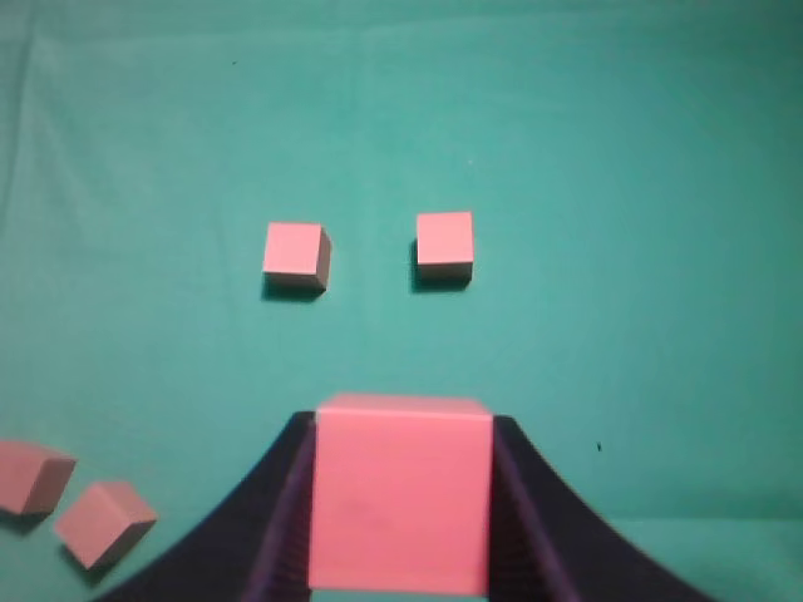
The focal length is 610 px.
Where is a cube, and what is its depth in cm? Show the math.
Pixel: (109, 517)
Edge pixels: (79, 498), (129, 548)
Span in pixels = √((129 − 79)² + (548 − 498)²) = 71 px
Physical span ≈ 3.7 cm
Depth = focal length × physical span ÷ span in pixels = 610 × 3.7 ÷ 71 = 31.8 cm
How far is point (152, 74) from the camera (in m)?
0.424
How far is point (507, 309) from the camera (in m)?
0.356
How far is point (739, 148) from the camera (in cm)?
37.4
